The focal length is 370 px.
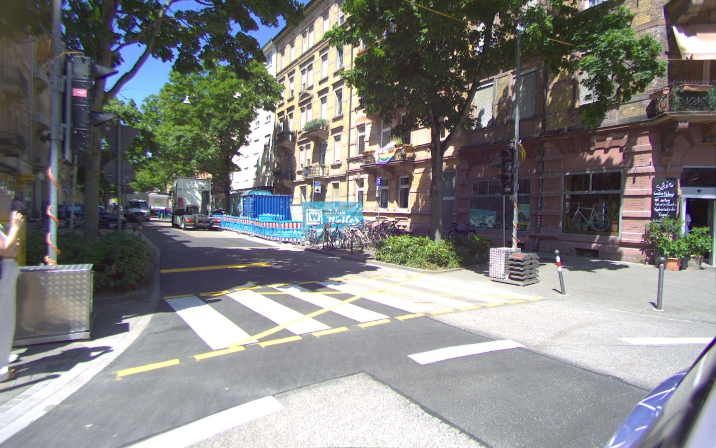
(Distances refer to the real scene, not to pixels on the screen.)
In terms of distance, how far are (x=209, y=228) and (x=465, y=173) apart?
18.8 meters

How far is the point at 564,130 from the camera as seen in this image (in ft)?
44.4

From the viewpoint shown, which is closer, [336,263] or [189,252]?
[336,263]

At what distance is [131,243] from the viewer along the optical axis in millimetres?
15287

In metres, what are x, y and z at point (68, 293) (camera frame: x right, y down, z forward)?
(-4.63, 1.16, 6.03)

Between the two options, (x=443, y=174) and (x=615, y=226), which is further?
(x=443, y=174)

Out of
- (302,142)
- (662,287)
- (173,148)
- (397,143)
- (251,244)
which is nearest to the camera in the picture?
(662,287)

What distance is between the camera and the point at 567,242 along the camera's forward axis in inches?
532

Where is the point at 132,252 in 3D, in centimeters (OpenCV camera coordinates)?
(-706, 103, 1188)

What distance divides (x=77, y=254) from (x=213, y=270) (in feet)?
11.7

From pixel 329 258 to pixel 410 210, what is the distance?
832 cm

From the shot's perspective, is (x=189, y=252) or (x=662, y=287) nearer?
(x=662, y=287)

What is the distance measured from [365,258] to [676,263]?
9.29 metres

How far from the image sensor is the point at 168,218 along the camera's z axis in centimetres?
2598

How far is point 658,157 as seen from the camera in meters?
11.7

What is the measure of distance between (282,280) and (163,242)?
10.8 m

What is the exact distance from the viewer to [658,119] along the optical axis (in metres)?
11.4

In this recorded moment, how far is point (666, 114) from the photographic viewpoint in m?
10.9

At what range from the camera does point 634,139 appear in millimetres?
11919

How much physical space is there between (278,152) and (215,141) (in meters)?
5.84

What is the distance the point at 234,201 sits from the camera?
26.8 m

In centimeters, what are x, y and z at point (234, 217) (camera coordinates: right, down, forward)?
(-722, -16, 2260)

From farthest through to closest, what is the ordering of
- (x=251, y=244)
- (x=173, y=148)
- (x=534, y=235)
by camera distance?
(x=173, y=148), (x=251, y=244), (x=534, y=235)
